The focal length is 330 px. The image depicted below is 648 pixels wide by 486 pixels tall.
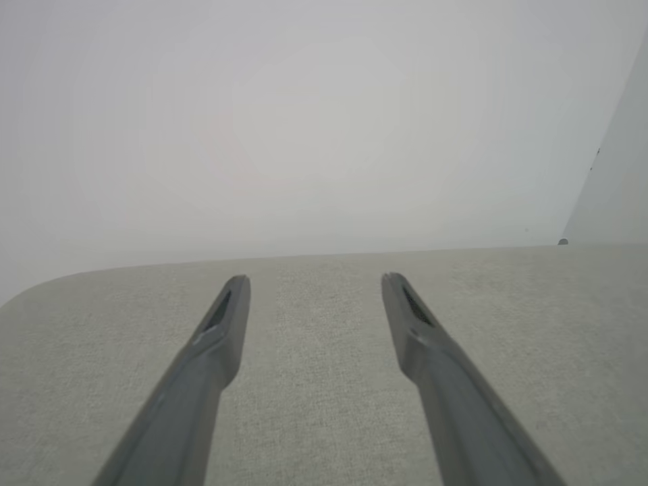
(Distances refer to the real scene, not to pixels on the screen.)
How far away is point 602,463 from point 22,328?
0.529 metres

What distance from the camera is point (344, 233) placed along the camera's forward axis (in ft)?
2.170

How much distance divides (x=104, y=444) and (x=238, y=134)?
1.446 ft

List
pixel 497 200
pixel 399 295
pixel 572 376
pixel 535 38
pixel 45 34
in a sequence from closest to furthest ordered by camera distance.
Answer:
pixel 399 295
pixel 572 376
pixel 45 34
pixel 535 38
pixel 497 200

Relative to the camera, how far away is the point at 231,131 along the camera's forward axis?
0.524m

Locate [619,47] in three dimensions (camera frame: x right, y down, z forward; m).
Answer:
(0.555, -0.366, 0.589)

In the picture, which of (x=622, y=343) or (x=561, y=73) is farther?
(x=561, y=73)

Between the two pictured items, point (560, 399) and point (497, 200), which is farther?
point (497, 200)

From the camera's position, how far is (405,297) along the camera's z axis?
0.092 metres

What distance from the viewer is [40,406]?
0.828 ft

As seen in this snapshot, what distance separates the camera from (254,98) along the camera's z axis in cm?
50.5

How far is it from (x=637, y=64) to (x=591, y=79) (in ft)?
0.319

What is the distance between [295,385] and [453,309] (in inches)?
7.44

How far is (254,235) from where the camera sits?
622 mm

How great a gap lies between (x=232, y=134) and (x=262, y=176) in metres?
0.085

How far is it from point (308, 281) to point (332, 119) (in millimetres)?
296

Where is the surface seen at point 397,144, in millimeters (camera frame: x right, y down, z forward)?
(132, -179, 596)

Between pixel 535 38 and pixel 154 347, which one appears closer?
pixel 154 347

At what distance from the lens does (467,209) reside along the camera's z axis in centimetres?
69.8

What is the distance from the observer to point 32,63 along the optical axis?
41.3 centimetres

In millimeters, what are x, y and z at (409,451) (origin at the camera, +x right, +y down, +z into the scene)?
(58, 142, 229)

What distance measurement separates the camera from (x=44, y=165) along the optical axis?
1.609ft

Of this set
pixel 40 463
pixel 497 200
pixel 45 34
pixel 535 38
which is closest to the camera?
pixel 40 463
